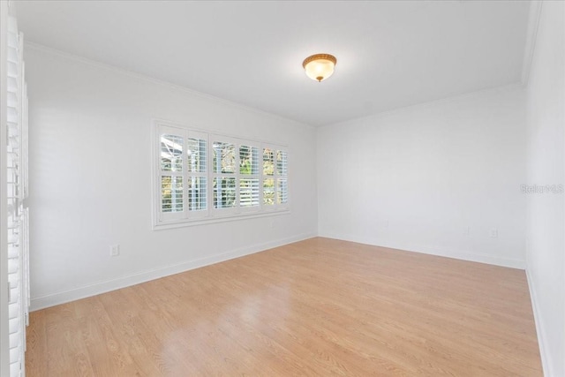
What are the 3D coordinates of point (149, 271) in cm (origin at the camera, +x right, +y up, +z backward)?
(-166, -103, -314)

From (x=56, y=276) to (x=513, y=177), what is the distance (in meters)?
5.57

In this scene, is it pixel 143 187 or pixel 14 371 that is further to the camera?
pixel 143 187

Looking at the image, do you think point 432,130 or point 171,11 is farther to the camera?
point 432,130

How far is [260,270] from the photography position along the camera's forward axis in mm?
3451

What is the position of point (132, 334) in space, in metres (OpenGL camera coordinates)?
(-1.18, -1.15, -1.99)

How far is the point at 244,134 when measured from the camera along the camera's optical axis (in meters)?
4.27

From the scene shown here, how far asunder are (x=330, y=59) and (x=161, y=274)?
3254 mm

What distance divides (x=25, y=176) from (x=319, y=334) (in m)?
2.69

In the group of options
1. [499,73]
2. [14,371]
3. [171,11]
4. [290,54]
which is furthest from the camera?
[499,73]

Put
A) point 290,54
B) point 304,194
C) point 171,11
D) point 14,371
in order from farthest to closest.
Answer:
point 304,194 > point 290,54 > point 171,11 > point 14,371

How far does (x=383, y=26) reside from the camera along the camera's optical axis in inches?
86.6

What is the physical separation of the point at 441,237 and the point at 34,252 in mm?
5171

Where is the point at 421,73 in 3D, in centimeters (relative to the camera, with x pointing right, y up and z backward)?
(170, 141, -309)

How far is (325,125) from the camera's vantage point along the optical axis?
5.60 m

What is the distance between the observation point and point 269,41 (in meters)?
2.40

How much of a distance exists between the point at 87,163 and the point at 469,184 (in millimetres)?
5019

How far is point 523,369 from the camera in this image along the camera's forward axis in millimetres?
1573

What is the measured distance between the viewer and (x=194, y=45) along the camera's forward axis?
8.09 ft

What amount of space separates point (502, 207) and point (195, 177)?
14.3ft

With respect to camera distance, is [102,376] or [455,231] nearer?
[102,376]

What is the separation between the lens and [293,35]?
232cm

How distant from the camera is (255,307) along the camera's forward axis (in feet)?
7.86
